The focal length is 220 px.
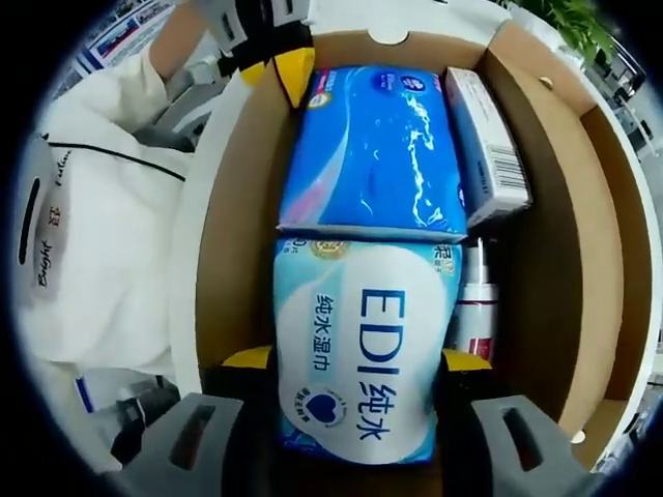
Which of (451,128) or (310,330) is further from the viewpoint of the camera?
(451,128)

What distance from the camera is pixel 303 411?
7.9 centimetres

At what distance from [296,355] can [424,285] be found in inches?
2.42

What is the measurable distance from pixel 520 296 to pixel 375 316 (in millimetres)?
88

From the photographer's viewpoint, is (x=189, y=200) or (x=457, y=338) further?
(x=189, y=200)

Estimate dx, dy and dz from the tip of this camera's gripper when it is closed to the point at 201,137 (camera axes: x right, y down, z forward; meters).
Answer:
(-0.199, -0.202, 0.071)

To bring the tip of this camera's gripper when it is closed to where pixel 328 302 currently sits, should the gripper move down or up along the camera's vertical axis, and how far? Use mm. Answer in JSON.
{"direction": "up", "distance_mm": 35}

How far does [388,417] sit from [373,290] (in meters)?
0.06

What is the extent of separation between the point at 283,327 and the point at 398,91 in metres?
0.15

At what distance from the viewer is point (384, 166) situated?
10.0 centimetres

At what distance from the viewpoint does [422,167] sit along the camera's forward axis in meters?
0.10

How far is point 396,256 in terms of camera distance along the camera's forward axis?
0.09m

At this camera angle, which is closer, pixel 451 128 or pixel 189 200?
pixel 451 128

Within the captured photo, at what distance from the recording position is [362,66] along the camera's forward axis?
11.9 cm

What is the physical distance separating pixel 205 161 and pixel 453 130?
0.24m

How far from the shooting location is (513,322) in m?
0.10

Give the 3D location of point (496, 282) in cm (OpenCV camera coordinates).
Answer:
(9.0, 1.8, 11.2)

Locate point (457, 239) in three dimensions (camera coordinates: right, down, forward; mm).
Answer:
(53, -6, 99)

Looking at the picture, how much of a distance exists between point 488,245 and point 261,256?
0.14 m

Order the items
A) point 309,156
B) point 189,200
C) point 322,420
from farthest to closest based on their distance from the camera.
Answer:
point 189,200
point 309,156
point 322,420

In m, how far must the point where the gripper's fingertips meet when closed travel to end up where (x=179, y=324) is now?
0.18

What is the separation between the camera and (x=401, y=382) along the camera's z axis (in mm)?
76

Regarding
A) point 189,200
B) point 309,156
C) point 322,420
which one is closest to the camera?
point 322,420

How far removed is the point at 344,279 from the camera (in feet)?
0.29

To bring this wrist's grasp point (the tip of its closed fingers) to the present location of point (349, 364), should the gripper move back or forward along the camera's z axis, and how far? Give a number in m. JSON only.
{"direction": "back", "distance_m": 0.048}

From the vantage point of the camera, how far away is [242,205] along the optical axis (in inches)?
3.66

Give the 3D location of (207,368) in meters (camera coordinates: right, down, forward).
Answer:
(-0.057, 0.047, 0.065)
